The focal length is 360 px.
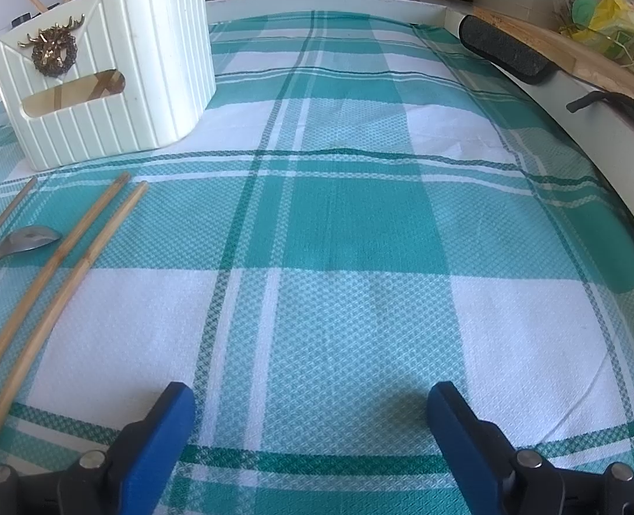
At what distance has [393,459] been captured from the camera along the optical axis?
99 millimetres

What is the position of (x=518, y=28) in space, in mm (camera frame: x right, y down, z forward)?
(237, -277, 310)

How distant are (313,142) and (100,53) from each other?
0.155m

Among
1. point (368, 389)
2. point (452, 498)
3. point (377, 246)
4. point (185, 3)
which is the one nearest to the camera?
point (452, 498)

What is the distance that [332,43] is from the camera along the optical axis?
0.420 metres

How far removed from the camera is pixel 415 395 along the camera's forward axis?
113 mm

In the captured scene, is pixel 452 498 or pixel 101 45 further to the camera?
pixel 101 45

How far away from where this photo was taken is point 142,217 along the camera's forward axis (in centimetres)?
17.7

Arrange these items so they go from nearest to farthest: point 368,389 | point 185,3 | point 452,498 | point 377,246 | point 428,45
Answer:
point 452,498
point 368,389
point 377,246
point 185,3
point 428,45

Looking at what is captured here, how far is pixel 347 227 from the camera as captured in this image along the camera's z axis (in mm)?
169

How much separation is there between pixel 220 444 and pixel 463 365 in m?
0.091

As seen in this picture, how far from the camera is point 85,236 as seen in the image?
16.8 centimetres

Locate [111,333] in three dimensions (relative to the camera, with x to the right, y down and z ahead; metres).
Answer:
(-0.085, 0.030, 0.129)

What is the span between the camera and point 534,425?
102 millimetres

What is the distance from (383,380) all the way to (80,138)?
0.837 ft

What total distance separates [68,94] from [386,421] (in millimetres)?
268

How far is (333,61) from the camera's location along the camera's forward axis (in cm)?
35.2

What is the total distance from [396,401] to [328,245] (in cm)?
7.7

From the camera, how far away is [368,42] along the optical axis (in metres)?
0.431

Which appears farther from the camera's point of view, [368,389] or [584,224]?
[584,224]

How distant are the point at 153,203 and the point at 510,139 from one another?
0.258 m

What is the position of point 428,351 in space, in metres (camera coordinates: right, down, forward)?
(0.042, 0.034, 0.125)

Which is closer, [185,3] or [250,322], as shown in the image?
[250,322]
